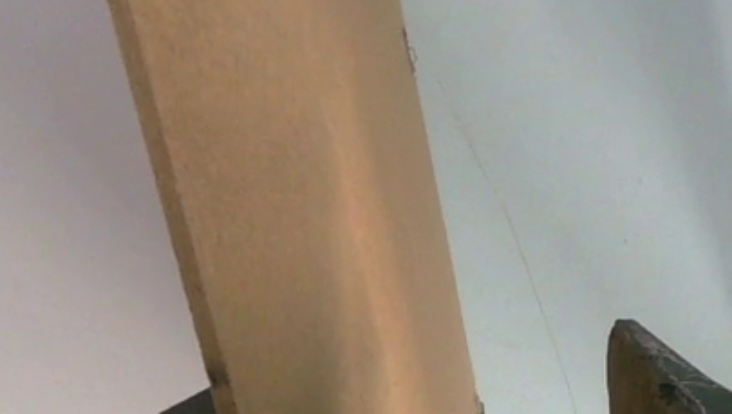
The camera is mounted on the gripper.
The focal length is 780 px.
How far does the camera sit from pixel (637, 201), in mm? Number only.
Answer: 433
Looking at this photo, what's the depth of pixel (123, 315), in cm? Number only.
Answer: 33.6
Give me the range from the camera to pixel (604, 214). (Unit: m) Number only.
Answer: 0.425
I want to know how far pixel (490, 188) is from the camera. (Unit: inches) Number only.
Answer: 15.7
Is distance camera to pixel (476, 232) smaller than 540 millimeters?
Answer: yep
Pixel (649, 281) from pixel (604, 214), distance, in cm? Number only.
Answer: 5.3
